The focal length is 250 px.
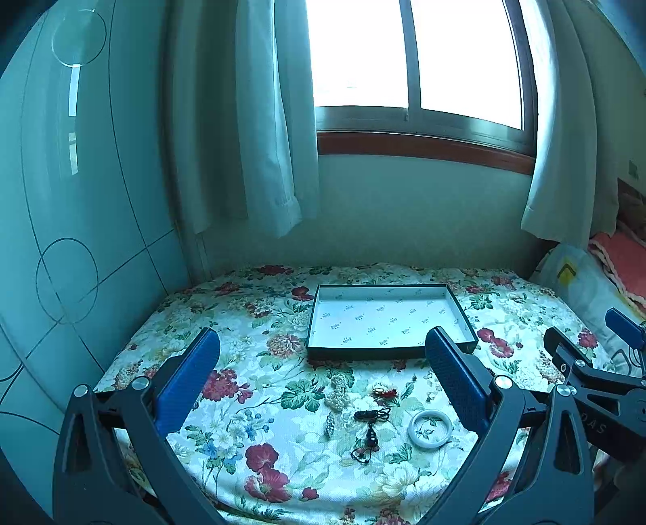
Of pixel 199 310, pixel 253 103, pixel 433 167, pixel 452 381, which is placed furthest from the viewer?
pixel 433 167

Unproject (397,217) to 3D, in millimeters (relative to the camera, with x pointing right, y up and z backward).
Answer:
(241, 142, -774)

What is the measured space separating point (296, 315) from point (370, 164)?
0.492 metres

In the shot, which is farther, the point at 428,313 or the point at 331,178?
the point at 331,178

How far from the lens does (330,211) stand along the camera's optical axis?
2.570 feet

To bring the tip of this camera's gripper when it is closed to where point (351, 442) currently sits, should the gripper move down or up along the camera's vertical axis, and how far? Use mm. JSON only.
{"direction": "down", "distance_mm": 223}

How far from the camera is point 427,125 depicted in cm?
72.8

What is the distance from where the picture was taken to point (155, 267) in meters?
0.667

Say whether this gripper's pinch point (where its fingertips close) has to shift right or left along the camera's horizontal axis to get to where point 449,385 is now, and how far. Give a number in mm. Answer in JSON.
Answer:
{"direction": "right", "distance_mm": 53}

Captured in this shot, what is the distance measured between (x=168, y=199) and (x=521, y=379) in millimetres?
1081

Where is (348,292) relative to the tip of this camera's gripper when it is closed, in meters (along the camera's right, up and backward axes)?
(0.063, -0.044, -0.477)

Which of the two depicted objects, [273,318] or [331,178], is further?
[331,178]

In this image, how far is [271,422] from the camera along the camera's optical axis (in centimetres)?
31.7

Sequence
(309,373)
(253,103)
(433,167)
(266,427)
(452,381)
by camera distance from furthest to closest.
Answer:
(433,167) > (253,103) > (309,373) > (266,427) > (452,381)

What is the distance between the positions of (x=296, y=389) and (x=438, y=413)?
9.29 inches

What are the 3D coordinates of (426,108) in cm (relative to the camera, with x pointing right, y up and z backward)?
(36.2, 53.3, -70.1)

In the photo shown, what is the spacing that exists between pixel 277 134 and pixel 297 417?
584mm

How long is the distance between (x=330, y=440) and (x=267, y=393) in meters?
0.134

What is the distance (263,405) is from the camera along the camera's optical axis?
0.344 meters

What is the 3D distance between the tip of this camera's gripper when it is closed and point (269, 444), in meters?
0.285

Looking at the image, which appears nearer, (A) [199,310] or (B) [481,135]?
(A) [199,310]

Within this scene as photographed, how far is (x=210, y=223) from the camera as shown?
2.329ft

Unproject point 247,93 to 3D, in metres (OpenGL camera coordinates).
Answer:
(-0.174, 0.384, -0.458)

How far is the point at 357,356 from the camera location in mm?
425

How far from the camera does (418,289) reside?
0.589 metres

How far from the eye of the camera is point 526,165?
2.069ft

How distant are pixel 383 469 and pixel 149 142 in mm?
958
